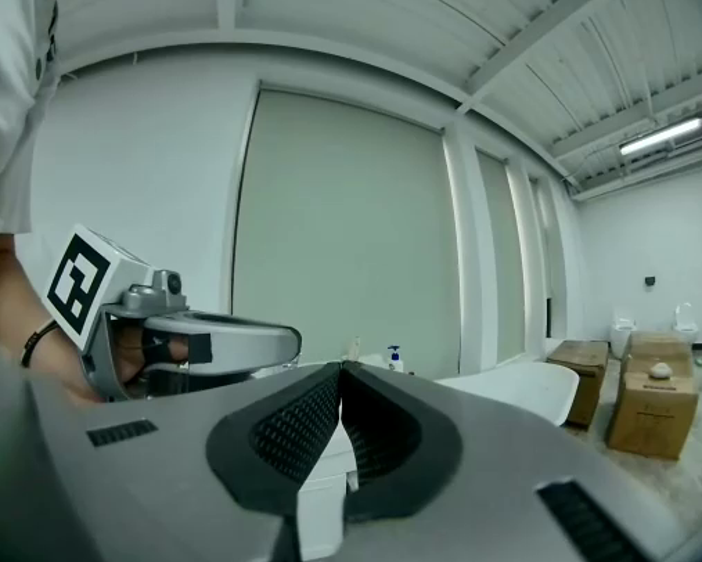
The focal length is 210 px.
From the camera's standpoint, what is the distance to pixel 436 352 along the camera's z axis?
57.75 inches

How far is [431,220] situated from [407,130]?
2.634 ft

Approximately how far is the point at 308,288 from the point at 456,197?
1.396m

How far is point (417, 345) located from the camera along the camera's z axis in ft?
4.576

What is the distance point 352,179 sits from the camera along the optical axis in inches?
48.54

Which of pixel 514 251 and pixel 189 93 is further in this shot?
pixel 514 251

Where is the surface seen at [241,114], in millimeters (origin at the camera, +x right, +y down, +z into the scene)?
(-611, -907, 845)

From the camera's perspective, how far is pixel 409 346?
53.89 inches

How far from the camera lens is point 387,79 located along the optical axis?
1.151 metres

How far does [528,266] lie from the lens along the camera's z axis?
6.181 feet

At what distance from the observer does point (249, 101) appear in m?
0.875

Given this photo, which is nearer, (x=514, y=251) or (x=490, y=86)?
(x=490, y=86)

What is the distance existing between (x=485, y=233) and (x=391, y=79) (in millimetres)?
1436

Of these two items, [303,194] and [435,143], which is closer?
[303,194]

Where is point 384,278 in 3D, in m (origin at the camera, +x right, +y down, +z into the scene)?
(0.210, -0.011, 1.303)

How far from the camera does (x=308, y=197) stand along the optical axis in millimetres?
1129

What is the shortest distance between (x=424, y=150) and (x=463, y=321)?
57.15 inches

